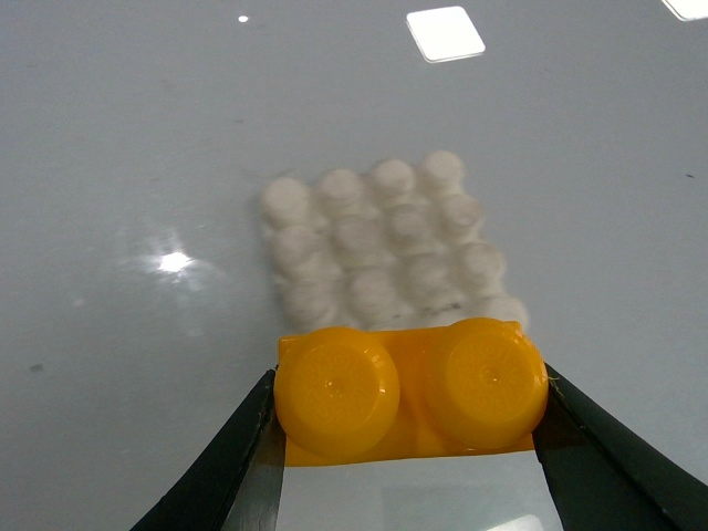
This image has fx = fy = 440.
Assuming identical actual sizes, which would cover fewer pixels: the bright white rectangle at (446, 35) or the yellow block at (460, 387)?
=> the bright white rectangle
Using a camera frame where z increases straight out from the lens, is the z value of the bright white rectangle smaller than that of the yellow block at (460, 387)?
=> no
